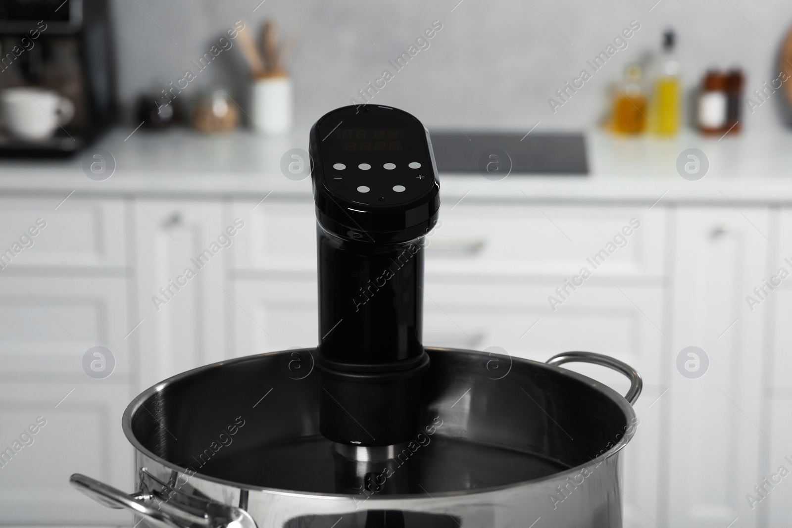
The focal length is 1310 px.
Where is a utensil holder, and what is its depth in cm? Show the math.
Pixel: (272, 104)
Edge pixels: (272, 76), (272, 135)
Apparent size = 135 - 76 = 59 px
Physical size ~ 12.0 cm
Depth = focal length * physical size / apparent size = 1310 * 12.0 / 59 = 266.4 cm
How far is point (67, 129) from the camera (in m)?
2.45
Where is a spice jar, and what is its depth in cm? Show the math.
Pixel: (713, 104)
Edge pixels: (711, 134), (715, 71)
Apparent size = sqrt((715 - 711)**2 + (134 - 71)**2) = 63 px
Physical size ~ 12.8 cm
Depth = focal length * physical size / apparent size = 1310 * 12.8 / 63 = 266.2 cm
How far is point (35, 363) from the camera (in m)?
2.35
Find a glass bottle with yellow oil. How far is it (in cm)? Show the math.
Pixel: (666, 90)
Edge pixels: (665, 135), (669, 30)
Apparent size = sqrt((669 - 665)**2 + (135 - 30)**2) = 105 px
Physical size ~ 21.1 cm
Depth = focal length * physical size / apparent size = 1310 * 21.1 / 105 = 263.2 cm
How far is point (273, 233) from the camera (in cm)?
228.8
